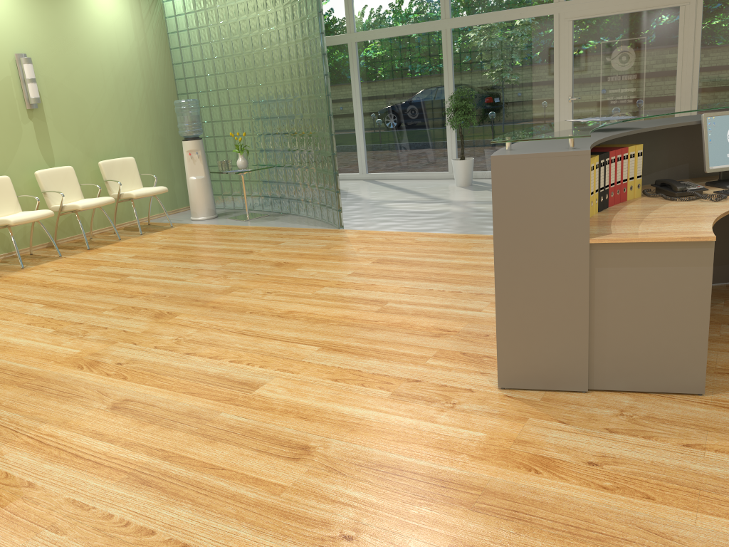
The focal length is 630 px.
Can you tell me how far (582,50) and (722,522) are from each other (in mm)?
7719

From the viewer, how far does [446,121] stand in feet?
31.7

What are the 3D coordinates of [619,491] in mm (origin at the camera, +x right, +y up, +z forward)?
(866, -740, 2149)

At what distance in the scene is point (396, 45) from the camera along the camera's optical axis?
977cm

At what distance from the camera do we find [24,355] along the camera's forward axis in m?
3.91

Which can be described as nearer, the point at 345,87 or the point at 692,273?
the point at 692,273

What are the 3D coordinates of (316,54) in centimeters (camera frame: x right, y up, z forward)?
(-50, 226, 653)

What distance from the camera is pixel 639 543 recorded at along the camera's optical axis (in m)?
1.90

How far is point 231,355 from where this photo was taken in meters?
3.62

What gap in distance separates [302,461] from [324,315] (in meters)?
1.72

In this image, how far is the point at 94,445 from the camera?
2.76 metres

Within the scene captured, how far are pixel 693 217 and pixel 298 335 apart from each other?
87.2 inches

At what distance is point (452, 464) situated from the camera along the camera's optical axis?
238 cm

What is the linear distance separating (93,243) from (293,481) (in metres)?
5.79

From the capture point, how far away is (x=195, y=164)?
8018 millimetres

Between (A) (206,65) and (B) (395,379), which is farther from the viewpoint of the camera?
(A) (206,65)

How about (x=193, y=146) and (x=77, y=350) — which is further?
(x=193, y=146)

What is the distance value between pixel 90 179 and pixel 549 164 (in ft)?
21.7

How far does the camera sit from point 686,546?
6.14 ft

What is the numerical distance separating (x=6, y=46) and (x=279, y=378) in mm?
5691

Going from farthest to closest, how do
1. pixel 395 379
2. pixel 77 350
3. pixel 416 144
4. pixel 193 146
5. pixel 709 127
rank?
pixel 416 144 → pixel 193 146 → pixel 77 350 → pixel 709 127 → pixel 395 379

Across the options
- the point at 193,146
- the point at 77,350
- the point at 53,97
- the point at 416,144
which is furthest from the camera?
the point at 416,144

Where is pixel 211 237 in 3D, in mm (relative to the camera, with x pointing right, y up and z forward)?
(-1695, 399, 7006)
